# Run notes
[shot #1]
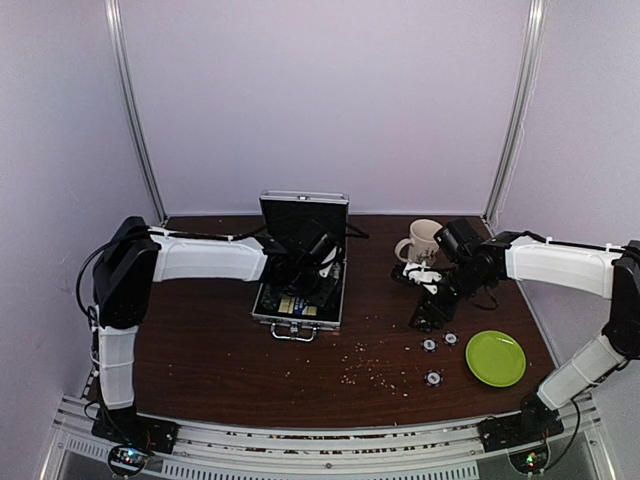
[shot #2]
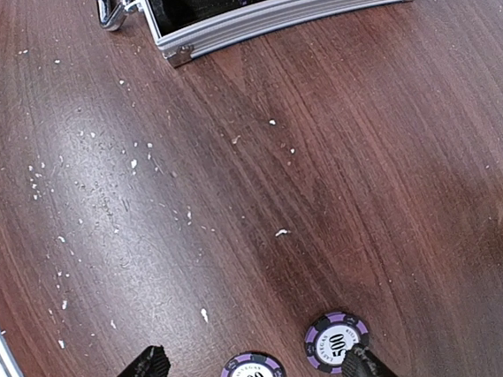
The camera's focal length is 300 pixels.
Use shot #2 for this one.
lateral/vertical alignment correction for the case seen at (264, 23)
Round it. 0 inches right, then 5 inches up
